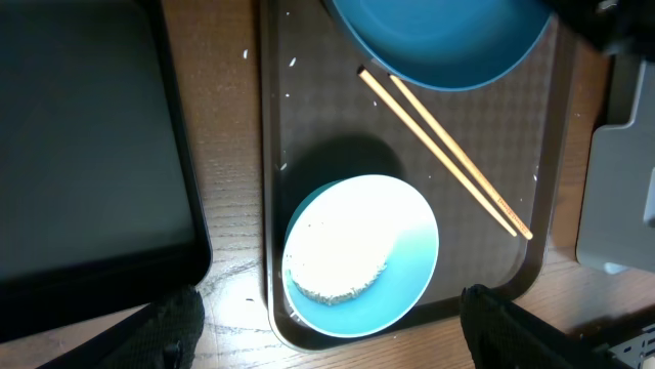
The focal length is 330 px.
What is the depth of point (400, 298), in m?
0.267
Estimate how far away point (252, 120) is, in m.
0.237
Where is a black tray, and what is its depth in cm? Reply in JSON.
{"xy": [87, 73], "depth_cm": 19.5}
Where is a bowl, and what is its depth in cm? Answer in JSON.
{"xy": [374, 200], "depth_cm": 26.7}
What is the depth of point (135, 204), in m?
0.218
